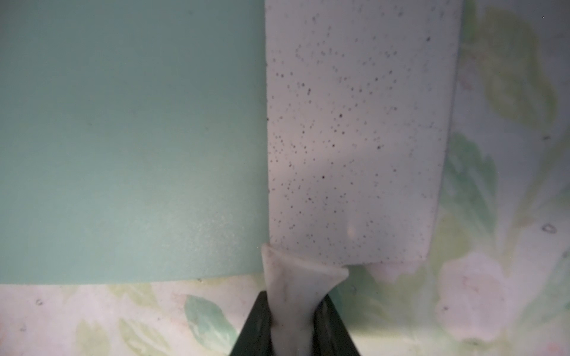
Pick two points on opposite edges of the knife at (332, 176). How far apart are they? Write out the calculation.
Actual size ≈ 6.8 cm
Edges: (268, 176), (440, 178)
Apparent size = sqrt((440 - 268)^2 + (178 - 176)^2) = 172 px
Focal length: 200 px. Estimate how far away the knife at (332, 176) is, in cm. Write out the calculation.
Distance from the camera = focal length * actual size / apparent size = 200 * 6.8 / 172 = 7.9 cm
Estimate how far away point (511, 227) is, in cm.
8.5
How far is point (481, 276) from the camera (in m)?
0.090
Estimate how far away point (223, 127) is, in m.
0.081
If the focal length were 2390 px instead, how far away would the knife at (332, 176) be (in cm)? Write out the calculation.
Distance from the camera = focal length * actual size / apparent size = 2390 * 6.8 / 172 = 94.5 cm
